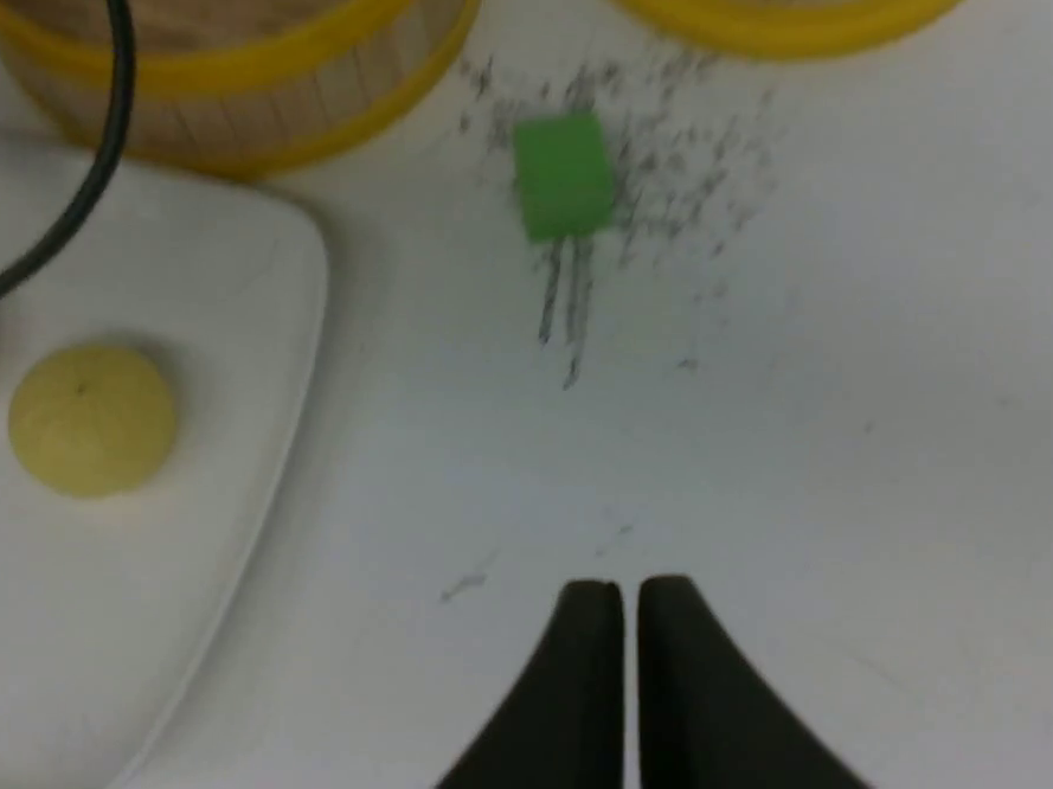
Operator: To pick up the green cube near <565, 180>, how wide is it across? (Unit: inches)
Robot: 1.4
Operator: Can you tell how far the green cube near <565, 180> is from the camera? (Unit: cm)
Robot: 40.9
